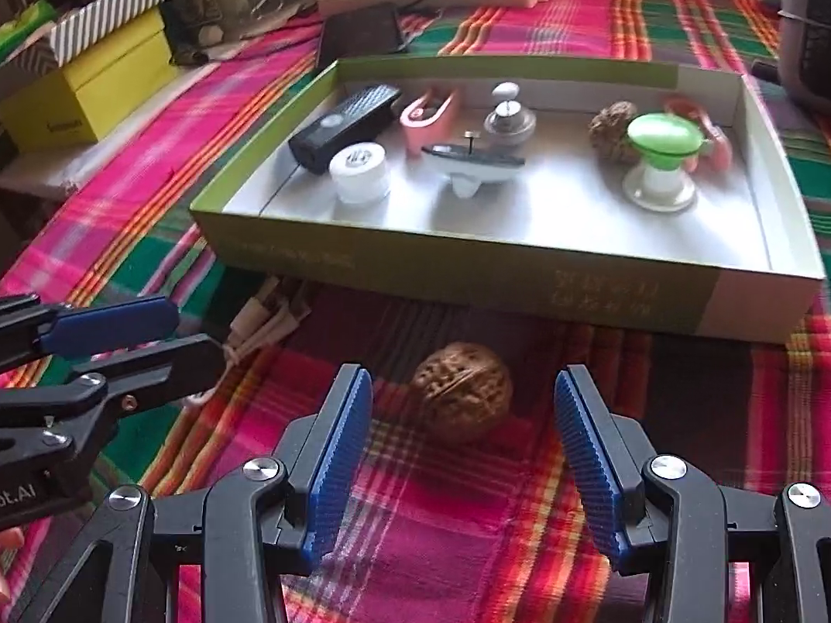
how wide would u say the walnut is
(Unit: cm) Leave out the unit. 2.8
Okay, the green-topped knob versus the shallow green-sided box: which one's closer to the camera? shallow green-sided box
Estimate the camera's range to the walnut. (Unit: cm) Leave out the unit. 12.7
